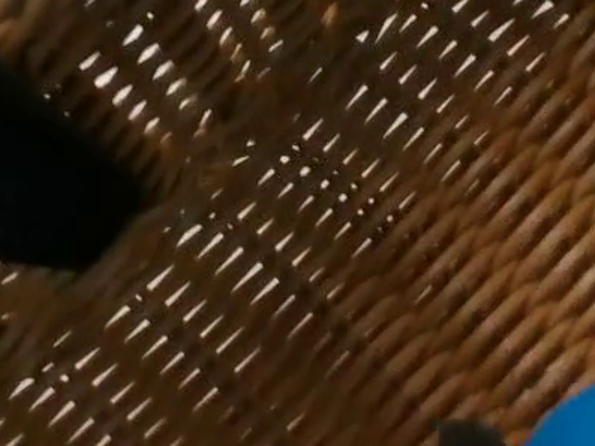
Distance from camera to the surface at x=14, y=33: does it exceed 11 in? no
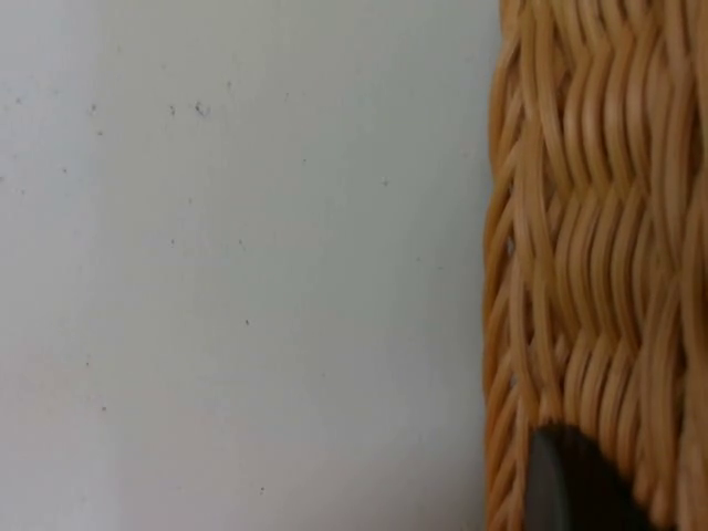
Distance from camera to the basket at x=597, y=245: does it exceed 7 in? no
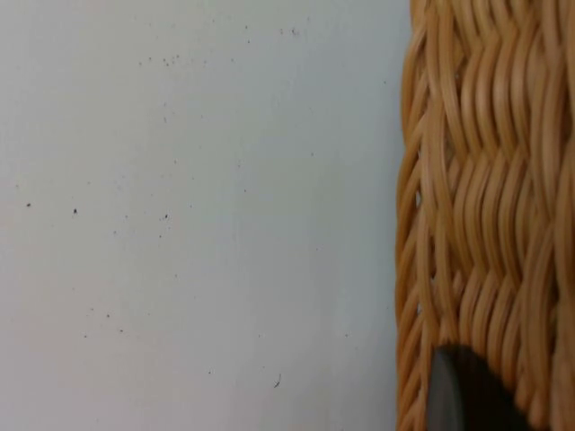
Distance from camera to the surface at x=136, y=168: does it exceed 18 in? no
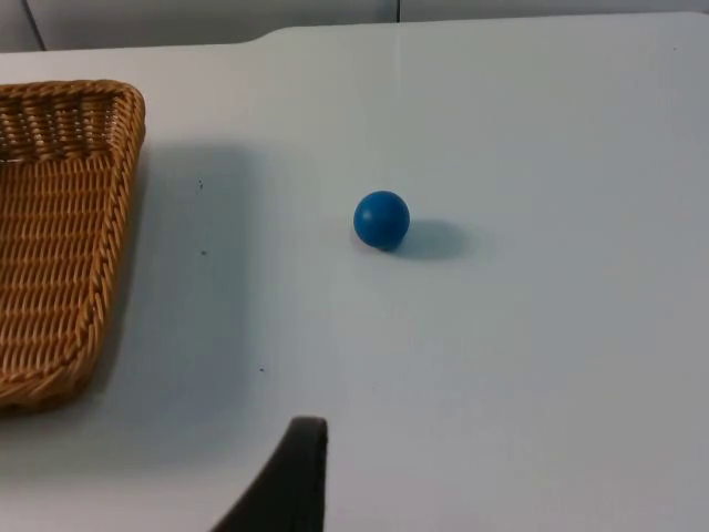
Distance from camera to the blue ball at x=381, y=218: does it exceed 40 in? no
